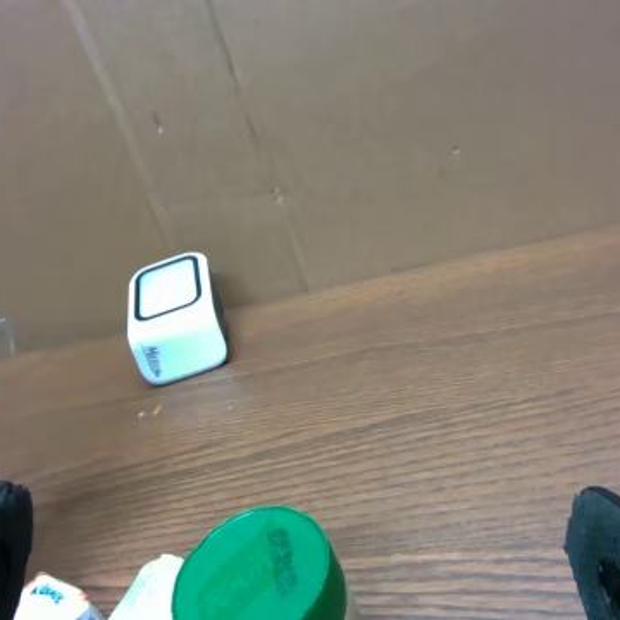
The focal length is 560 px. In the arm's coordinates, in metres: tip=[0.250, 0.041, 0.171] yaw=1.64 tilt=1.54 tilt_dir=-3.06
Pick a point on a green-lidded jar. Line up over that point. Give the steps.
Green-lidded jar: pixel (260, 574)
Going straight down, the gripper lands: below the image
Error right in the image ≈ -0.052 m
Error up in the image ≈ 0.080 m
Image right, in the arm's axes = (cos(yaw), sin(yaw)) = (cos(1.64), sin(1.64)) = (-0.069, 0.998)
Image up, in the arm's axes = (-sin(yaw), cos(yaw)) = (-0.998, -0.069)
Move = error right × image right + error up × image up = -0.052 × (-0.069, 0.998) + 0.080 × (-0.998, -0.069) = (-0.076, -0.057) m
Target = tip + move = (0.250, 0.041) + (-0.076, -0.057) = (0.174, -0.016) m
Length of the move = √((-0.076)² + (-0.057)²) = 0.095 m
Already lined up (within 0.02 m)? 0.095 ≥ 0.02, so no
